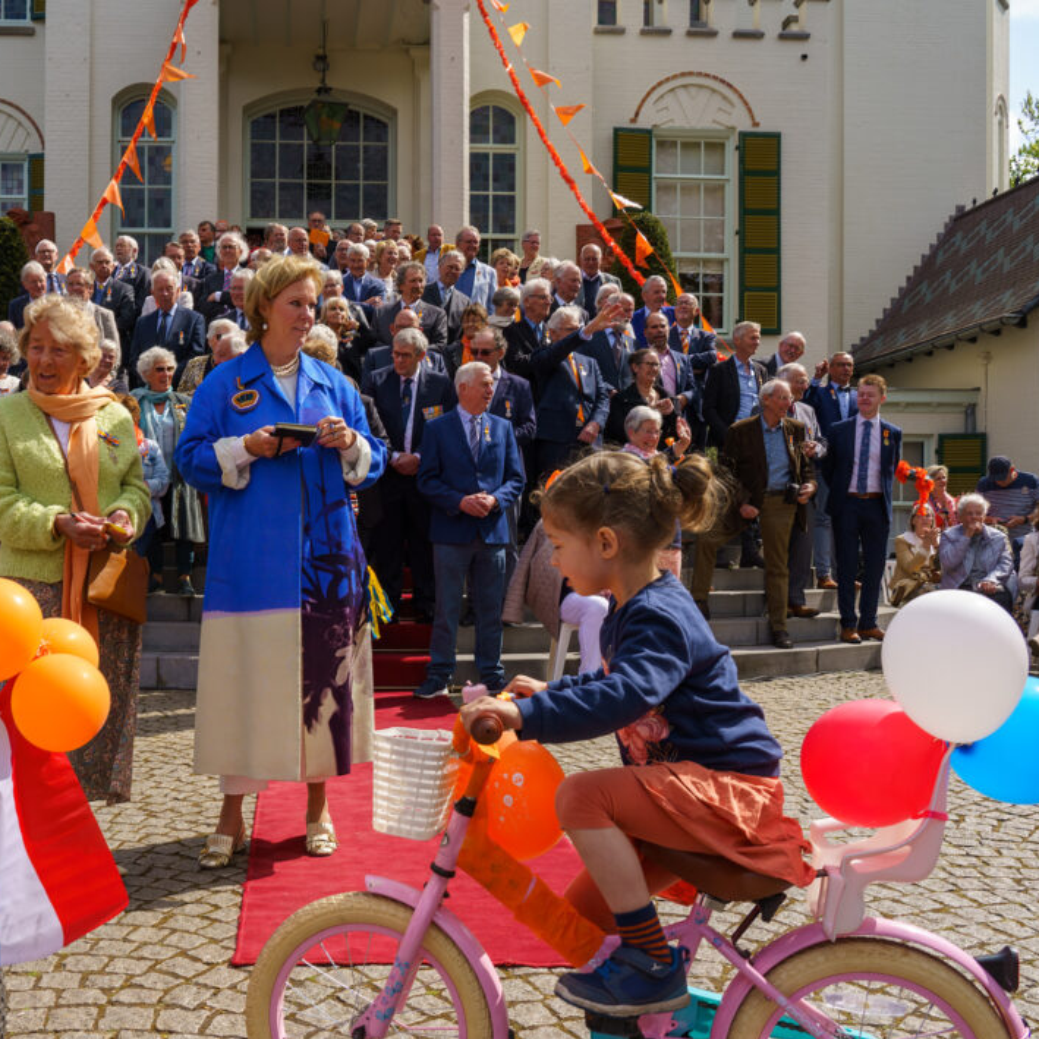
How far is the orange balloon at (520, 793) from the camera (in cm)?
250.2
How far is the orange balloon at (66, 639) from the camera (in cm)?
276.4
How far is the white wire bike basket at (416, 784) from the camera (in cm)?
244.7
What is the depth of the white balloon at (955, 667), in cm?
236.5
